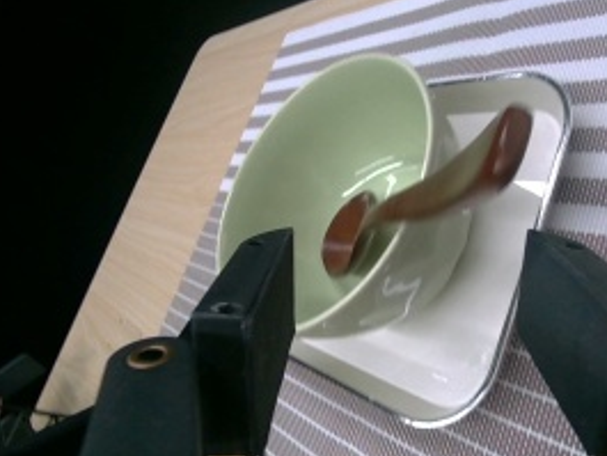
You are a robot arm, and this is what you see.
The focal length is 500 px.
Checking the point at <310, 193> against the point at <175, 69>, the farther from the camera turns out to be the point at <175, 69>.
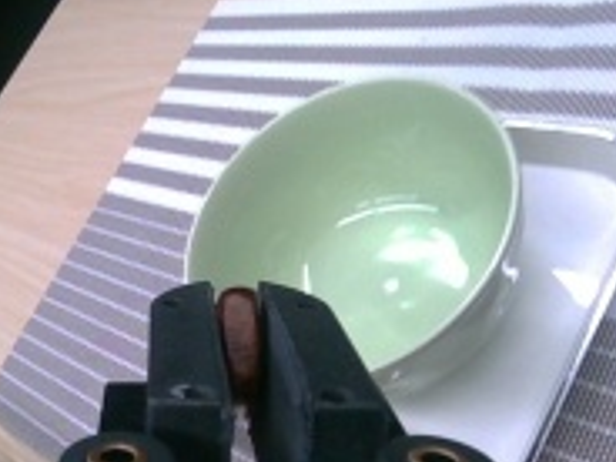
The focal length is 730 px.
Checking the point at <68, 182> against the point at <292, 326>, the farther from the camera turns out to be the point at <68, 182>.
